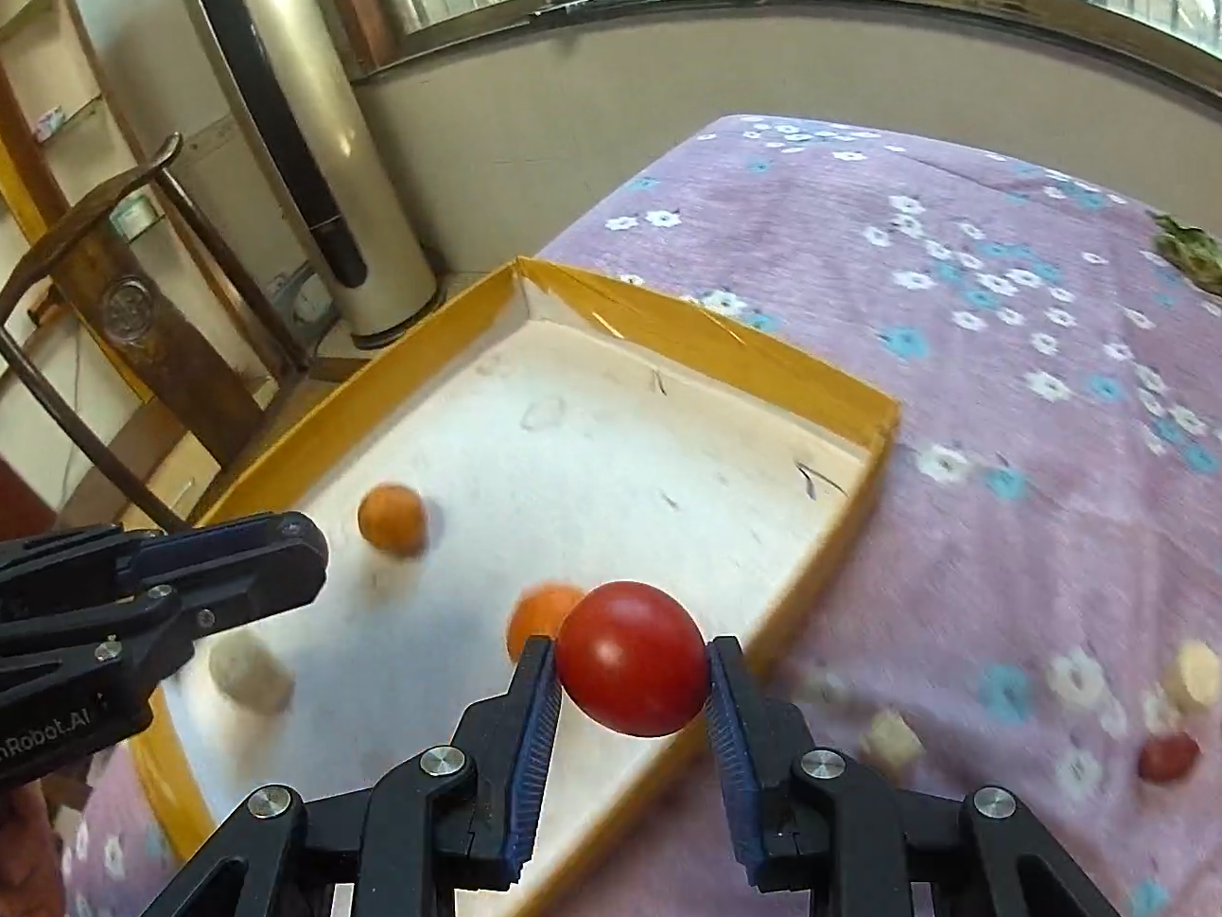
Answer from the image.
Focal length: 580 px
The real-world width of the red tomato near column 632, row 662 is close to 3.2 centimeters.
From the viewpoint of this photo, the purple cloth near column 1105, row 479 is 20.1 centimeters away.
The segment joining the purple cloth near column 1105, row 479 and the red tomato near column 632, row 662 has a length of 24.4 centimeters.
